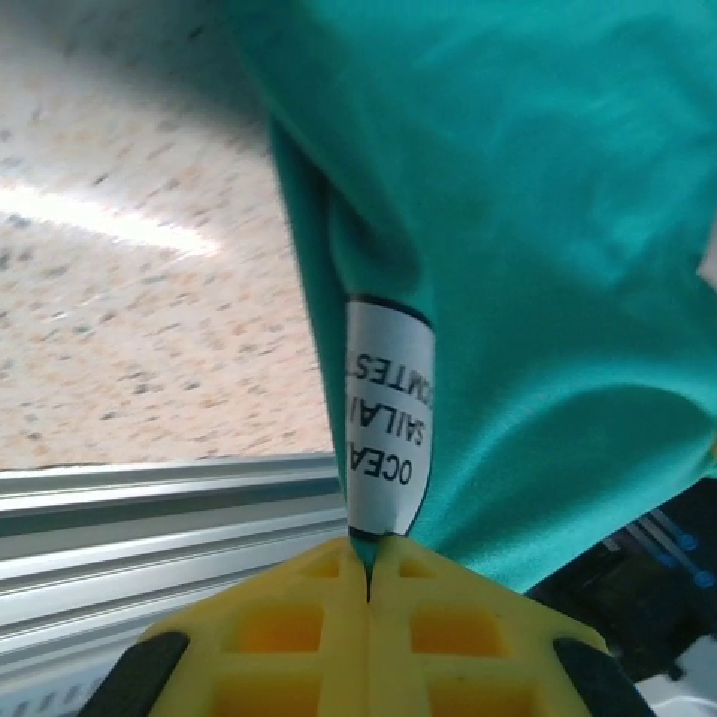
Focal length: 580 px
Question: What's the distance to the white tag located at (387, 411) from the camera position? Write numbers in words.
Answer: Four inches.

